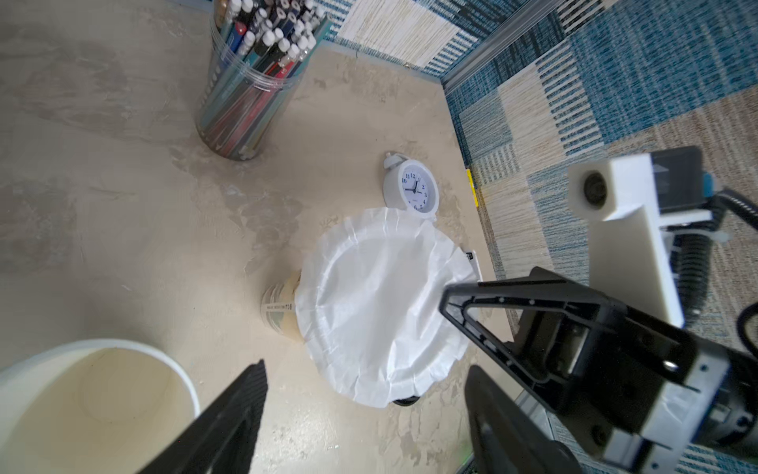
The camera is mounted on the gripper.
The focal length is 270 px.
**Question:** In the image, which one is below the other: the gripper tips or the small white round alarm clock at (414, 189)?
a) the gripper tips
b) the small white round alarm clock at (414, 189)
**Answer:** a

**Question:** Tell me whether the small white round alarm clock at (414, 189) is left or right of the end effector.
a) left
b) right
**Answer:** b

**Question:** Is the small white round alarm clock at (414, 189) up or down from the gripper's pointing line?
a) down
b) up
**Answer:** a

